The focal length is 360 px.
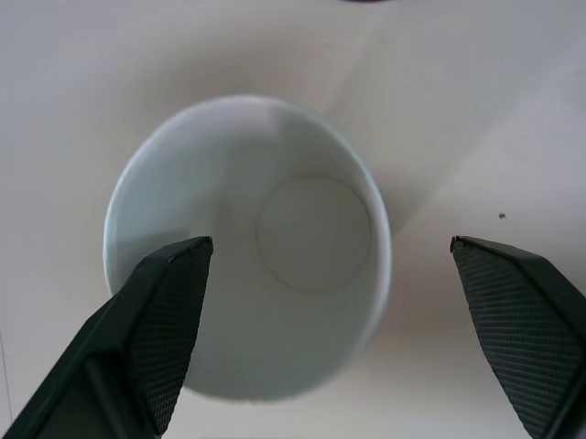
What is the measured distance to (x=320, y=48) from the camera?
0.167 metres

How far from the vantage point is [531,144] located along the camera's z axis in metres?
0.147

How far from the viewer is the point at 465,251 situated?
0.097m

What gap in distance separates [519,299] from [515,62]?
0.396 ft

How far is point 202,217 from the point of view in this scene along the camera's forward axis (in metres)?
0.121

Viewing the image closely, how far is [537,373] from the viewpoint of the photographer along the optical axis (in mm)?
67

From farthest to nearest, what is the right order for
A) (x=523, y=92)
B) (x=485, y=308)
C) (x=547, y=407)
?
1. (x=523, y=92)
2. (x=485, y=308)
3. (x=547, y=407)

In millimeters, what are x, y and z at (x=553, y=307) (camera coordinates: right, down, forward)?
(46, 15, 63)

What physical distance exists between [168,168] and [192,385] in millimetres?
59

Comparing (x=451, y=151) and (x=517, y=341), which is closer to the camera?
(x=517, y=341)

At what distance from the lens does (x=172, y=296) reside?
7.3cm

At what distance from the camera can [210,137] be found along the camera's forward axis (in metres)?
0.104

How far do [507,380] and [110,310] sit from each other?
0.081 meters

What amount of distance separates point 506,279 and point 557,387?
0.022 m

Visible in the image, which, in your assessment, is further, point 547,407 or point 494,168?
point 494,168

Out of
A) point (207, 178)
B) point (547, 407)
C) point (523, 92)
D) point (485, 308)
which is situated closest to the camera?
point (547, 407)

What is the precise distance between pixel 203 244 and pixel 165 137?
0.030m

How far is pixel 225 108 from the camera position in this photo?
0.303 ft

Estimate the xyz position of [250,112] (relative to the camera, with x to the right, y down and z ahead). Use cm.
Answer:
(-1.1, -2.9, 9.6)

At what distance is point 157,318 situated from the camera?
0.067 m

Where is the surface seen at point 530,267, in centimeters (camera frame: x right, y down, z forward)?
(4.8, 0.9, 7.2)

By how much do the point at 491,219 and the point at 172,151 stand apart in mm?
129

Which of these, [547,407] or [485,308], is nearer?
[547,407]
